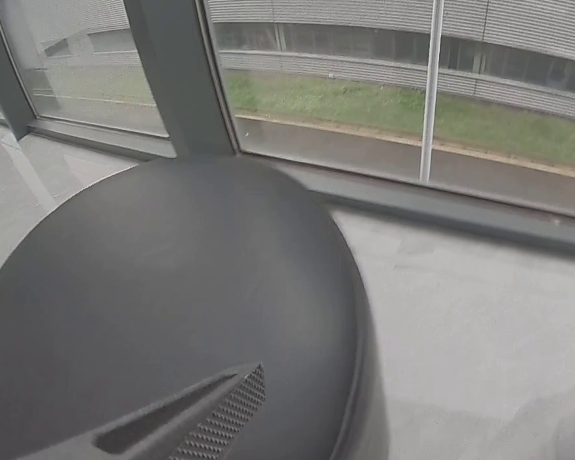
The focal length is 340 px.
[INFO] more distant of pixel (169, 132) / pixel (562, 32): pixel (169, 132)
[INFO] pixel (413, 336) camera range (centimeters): 58.3
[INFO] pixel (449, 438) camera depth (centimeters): 45.4
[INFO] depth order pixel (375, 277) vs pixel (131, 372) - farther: pixel (375, 277)
